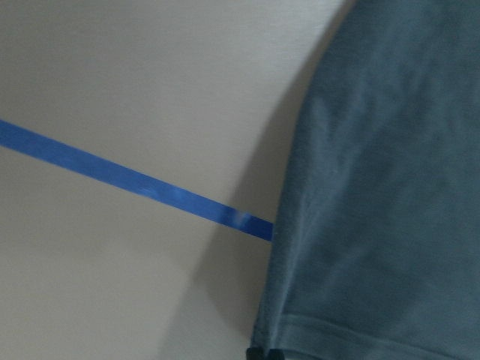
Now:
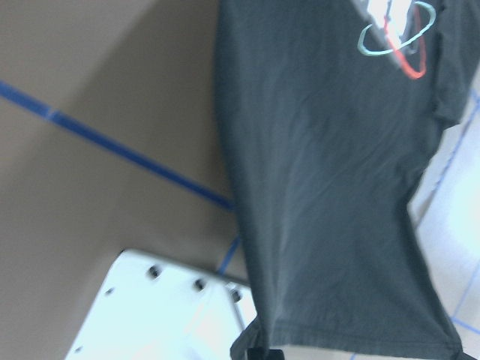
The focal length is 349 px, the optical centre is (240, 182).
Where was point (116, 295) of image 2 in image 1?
out of view
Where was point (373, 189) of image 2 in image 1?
out of view
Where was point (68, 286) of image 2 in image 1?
out of view
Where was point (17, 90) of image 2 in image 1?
[196, 190]
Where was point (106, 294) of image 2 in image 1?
out of view
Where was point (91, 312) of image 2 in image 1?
out of view
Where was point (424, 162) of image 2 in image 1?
out of view
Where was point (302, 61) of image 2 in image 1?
out of view
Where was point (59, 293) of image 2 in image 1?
out of view
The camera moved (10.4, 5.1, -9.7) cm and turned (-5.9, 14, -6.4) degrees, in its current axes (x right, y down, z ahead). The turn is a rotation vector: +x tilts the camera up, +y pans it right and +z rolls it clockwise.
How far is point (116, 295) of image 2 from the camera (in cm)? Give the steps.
In image 1: out of view, so can't triangulate
Depth by eye ≈ 33.7 cm
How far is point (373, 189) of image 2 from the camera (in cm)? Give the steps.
In image 1: out of view, so can't triangulate
Depth by eye ≈ 51.5 cm
